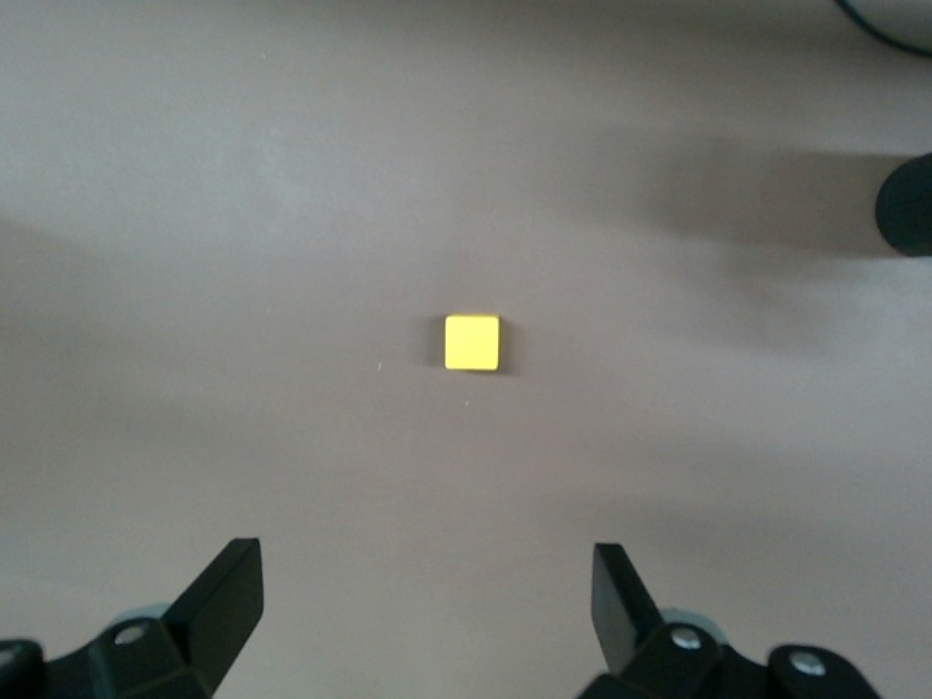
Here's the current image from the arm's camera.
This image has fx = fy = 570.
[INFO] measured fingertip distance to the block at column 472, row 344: 376 millimeters
